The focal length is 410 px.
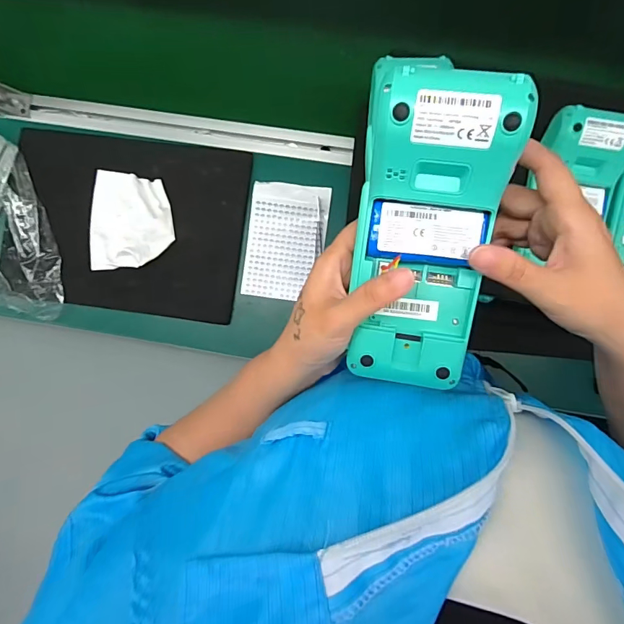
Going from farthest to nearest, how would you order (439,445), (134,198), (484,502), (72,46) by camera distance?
(72,46) > (134,198) > (439,445) > (484,502)

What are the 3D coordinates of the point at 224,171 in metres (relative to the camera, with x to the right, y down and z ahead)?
(-0.124, -0.200, 0.585)

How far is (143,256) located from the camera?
58.0cm

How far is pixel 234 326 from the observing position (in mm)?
593

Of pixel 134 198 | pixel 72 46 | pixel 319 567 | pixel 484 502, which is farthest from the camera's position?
pixel 72 46

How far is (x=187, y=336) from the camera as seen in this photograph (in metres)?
0.582

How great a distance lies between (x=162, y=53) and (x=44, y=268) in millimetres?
426

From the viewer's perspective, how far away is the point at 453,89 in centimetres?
19.9

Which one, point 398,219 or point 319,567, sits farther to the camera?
point 398,219

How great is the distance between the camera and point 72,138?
23.35 inches

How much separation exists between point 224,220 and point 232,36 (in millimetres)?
393

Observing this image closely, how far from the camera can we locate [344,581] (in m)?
0.174

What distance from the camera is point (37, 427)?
5.325 ft

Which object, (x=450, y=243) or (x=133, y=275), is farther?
(x=133, y=275)

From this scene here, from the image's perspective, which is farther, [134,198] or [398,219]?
[134,198]

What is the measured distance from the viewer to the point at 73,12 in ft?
2.097

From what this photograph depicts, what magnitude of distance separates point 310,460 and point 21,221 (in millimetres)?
589

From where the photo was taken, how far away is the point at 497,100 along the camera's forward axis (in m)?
0.195

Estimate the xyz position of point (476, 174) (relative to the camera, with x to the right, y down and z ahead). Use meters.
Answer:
(0.088, -0.073, 0.219)

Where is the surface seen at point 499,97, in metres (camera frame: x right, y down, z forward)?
(0.089, -0.102, 0.195)

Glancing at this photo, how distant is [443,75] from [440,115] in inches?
0.80

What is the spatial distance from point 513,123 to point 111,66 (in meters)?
0.727

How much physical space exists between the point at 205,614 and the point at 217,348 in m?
0.424
